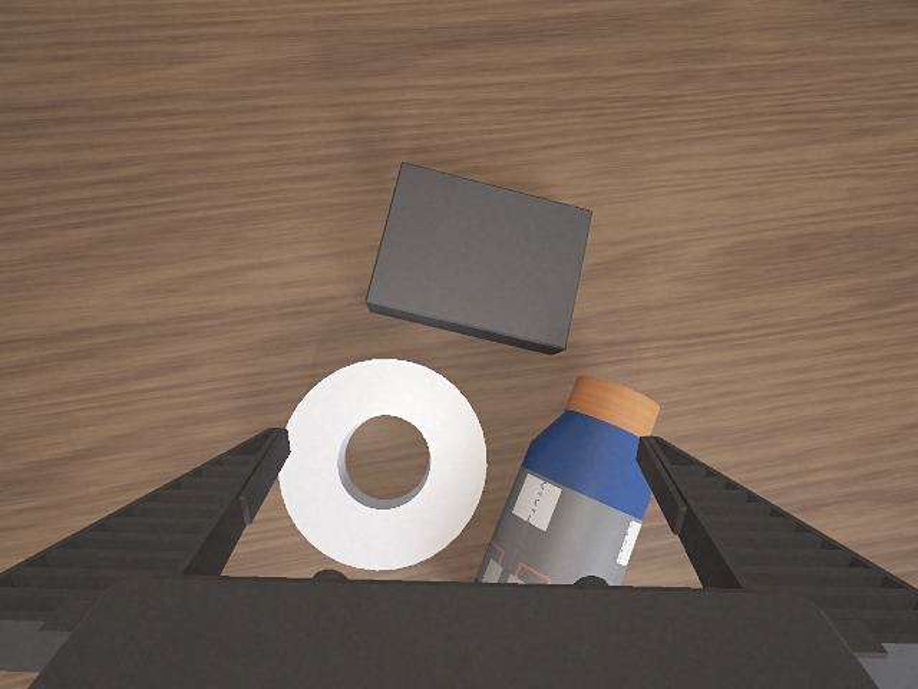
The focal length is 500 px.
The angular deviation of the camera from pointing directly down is 9 degrees.
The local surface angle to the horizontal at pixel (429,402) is 0 degrees.
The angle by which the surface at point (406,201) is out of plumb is 90 degrees.
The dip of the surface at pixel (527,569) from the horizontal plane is 37 degrees.
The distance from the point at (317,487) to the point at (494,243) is 11 centimetres.
